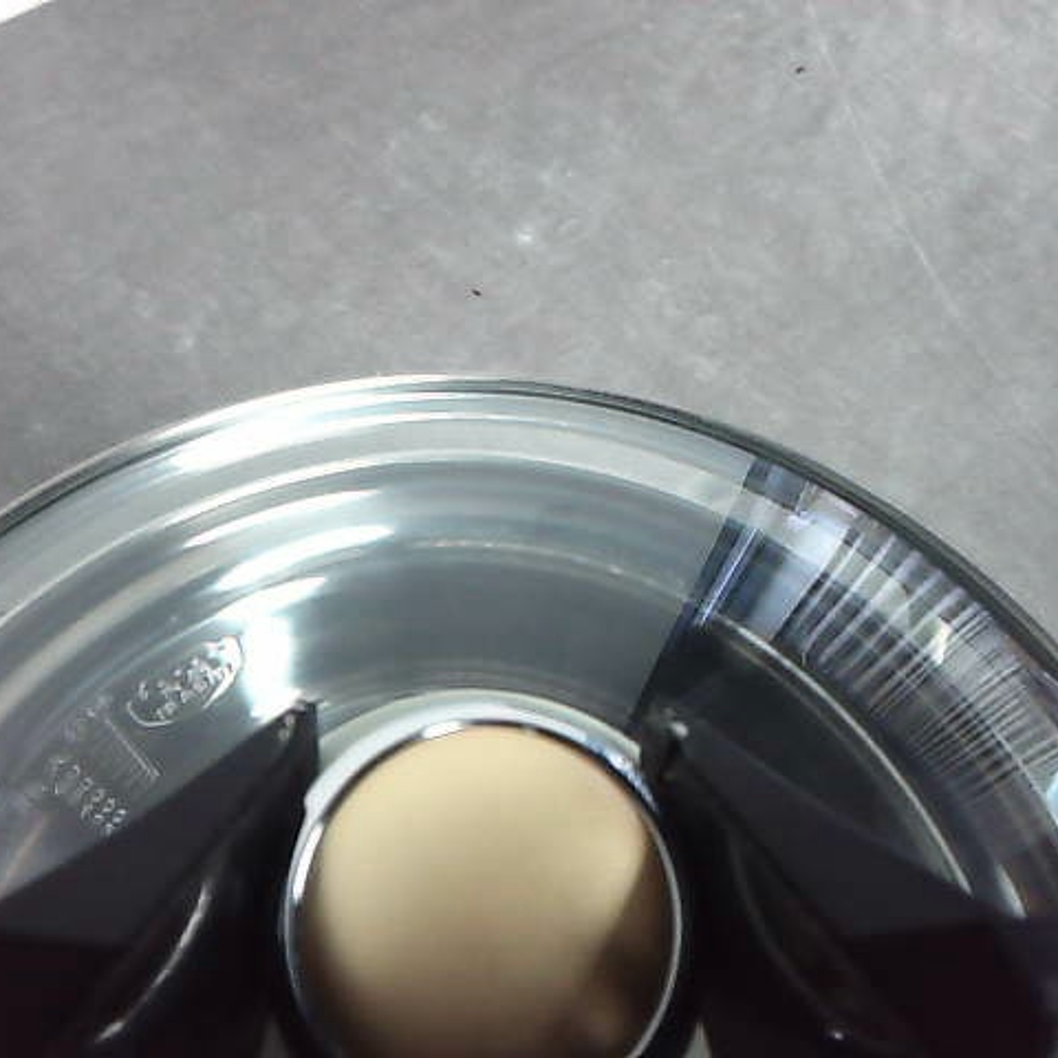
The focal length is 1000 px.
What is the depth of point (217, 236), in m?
0.439
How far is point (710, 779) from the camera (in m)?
0.105
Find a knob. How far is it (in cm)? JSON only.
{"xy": [486, 893], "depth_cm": 9.8}
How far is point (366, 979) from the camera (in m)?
0.095
